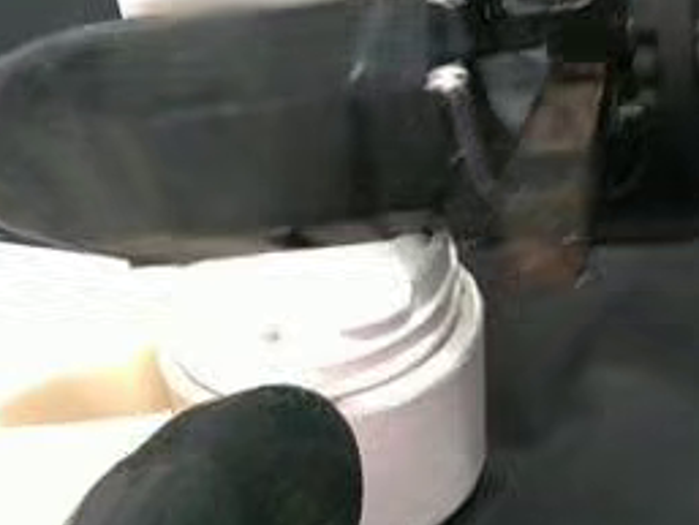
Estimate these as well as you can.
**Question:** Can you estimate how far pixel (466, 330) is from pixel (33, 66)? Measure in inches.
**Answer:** The vector from pixel (33, 66) to pixel (466, 330) has a length of 3.5 inches.

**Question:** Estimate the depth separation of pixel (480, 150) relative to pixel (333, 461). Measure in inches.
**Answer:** Relative to the camera, pixel (480, 150) is deeper than pixel (333, 461) by 1.1 inches.

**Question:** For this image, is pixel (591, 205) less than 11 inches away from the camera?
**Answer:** yep

